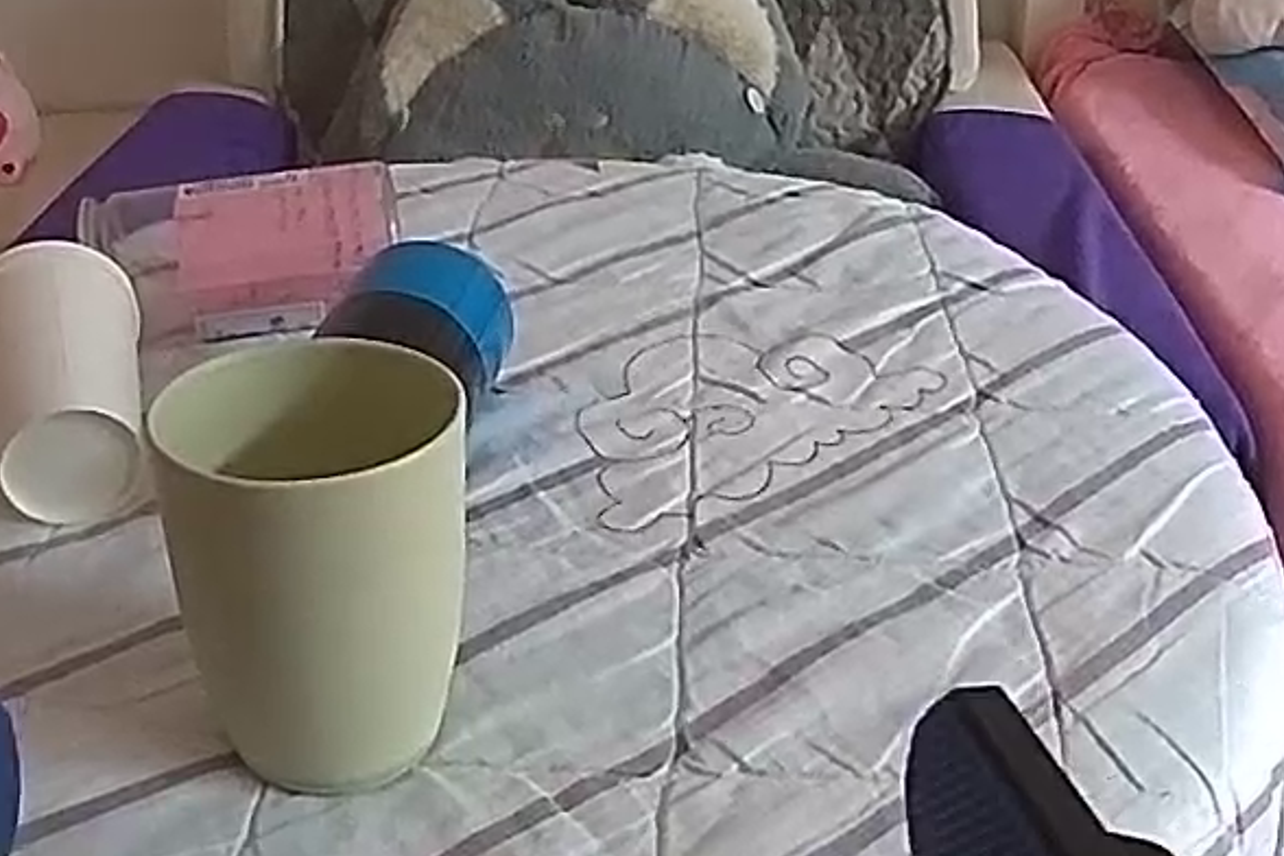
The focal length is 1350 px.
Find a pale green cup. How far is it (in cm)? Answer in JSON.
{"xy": [376, 614], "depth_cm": 31.3}
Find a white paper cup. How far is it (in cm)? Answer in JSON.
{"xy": [49, 319], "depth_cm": 46.4}
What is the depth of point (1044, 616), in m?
0.372
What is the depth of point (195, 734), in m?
0.362
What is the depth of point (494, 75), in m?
1.172
